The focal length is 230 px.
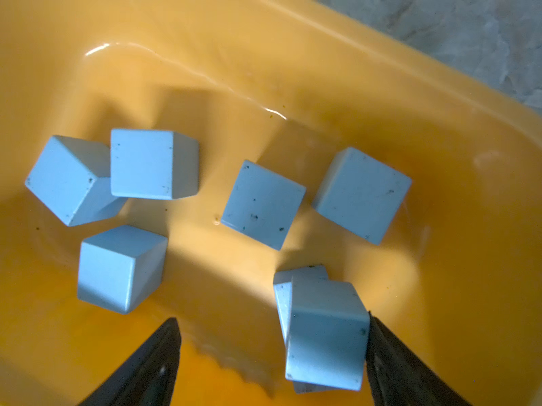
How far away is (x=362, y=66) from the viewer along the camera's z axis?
7.3cm

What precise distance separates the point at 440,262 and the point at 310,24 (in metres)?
0.108

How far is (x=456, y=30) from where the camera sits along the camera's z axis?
11.6 centimetres

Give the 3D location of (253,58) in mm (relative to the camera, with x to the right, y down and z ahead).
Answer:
(-8, -58, 97)

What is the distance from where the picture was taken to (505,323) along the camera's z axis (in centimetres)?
7.7

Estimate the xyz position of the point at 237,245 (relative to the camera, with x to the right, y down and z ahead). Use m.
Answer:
(-0.020, 0.023, 0.132)

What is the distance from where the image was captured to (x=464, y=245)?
98 millimetres

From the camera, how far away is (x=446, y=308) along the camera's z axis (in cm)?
9.8

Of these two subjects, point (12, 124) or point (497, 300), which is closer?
point (497, 300)

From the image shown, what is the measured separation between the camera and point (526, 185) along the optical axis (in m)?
0.071

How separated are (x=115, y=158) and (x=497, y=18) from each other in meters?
0.195

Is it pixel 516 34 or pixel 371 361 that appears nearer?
pixel 371 361

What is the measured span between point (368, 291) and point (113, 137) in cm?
14.7

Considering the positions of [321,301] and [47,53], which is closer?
[321,301]

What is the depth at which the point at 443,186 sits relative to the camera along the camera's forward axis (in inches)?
4.17

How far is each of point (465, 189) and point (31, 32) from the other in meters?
0.210

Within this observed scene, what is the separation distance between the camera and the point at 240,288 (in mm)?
135

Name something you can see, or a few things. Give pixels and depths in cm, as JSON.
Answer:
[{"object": "blue cube", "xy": [326, 334], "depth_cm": 8.5}, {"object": "yellow tub", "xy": [463, 105], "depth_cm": 6.7}]
